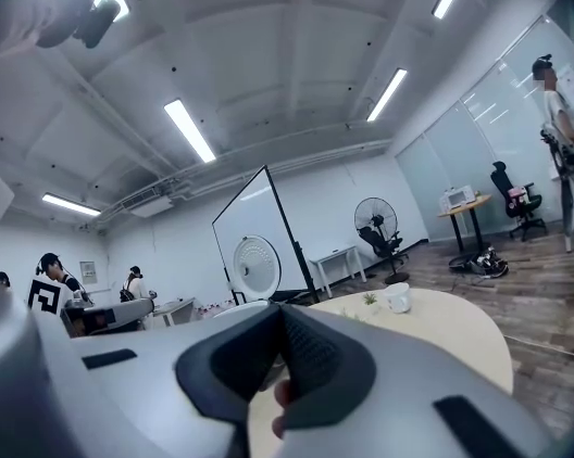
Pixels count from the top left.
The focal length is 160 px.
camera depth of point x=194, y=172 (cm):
303
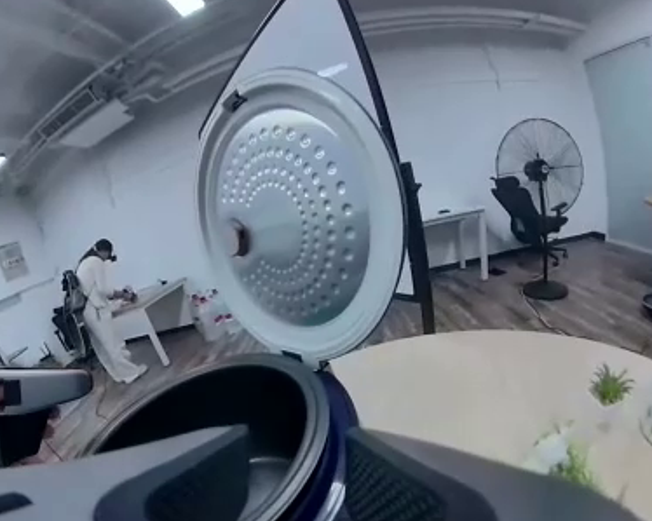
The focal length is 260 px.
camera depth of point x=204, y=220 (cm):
31
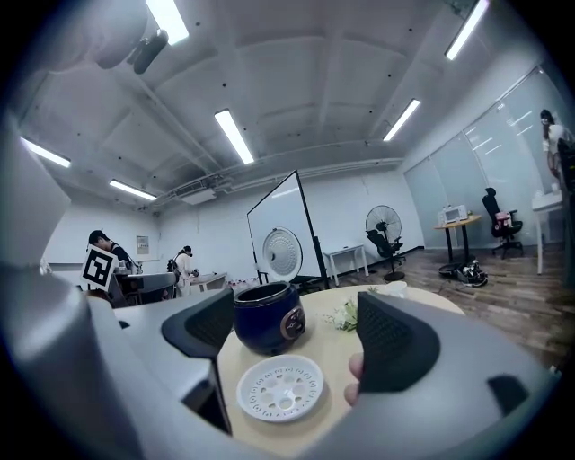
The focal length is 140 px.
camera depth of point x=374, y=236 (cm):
295
